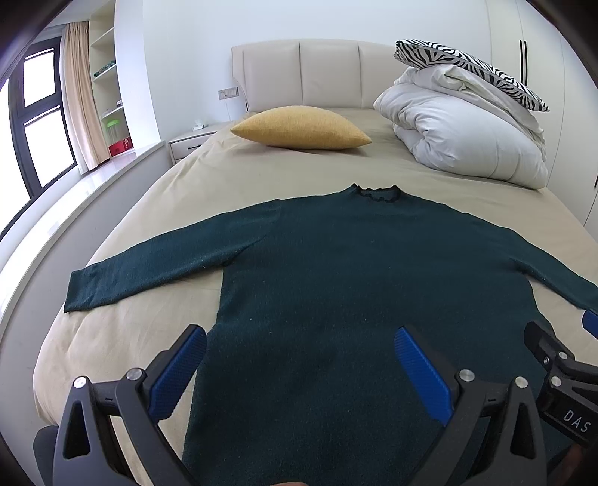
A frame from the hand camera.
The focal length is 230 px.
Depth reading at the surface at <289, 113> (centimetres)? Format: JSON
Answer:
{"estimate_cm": 59.6}
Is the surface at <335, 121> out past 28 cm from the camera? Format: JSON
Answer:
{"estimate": true}
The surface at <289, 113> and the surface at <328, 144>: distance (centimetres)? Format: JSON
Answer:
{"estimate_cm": 15.7}
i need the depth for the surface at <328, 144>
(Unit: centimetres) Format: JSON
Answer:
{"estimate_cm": 61.8}
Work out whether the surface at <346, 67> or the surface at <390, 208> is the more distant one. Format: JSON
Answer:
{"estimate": "surface at <346, 67>"}
